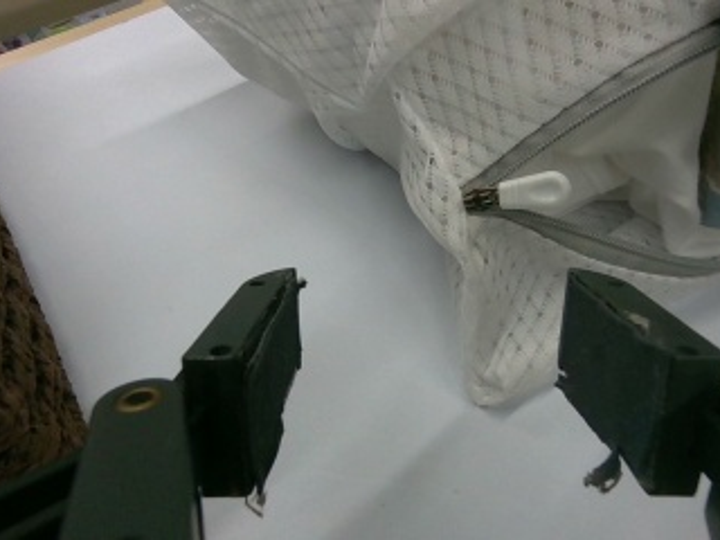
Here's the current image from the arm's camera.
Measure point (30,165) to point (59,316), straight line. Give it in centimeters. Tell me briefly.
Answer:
distance from point (30,165) to point (59,316) is roughly 12.6 cm
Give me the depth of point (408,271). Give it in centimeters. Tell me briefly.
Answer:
Along the camera's viewing axis, point (408,271) is 19.3 cm out.
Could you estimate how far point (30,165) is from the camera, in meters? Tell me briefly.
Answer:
Looking through the camera, point (30,165) is about 0.280 m away.
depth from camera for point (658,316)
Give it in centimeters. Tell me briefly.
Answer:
From the viewpoint of this photo, point (658,316) is 7.4 cm away.
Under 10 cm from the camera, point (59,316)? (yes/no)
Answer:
no
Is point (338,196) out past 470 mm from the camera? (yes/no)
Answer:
no
